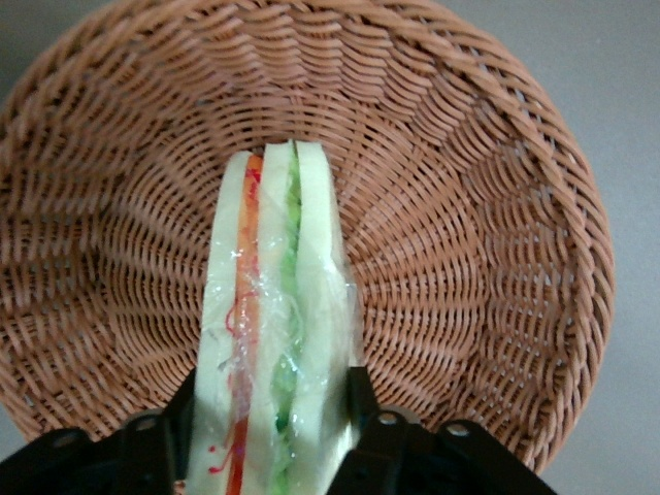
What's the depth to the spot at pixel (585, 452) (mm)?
Roughly 255 millimetres.
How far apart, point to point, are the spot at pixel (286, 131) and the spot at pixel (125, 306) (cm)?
Somewhere around 13.6 centimetres.
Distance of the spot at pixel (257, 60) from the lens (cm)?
Roughly 17.7 centimetres from the viewpoint.
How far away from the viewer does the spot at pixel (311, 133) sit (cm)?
About 20.0 centimetres from the camera.
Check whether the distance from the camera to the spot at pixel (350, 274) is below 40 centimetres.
Yes.
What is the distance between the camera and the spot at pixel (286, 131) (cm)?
I'd say 20.1 centimetres.
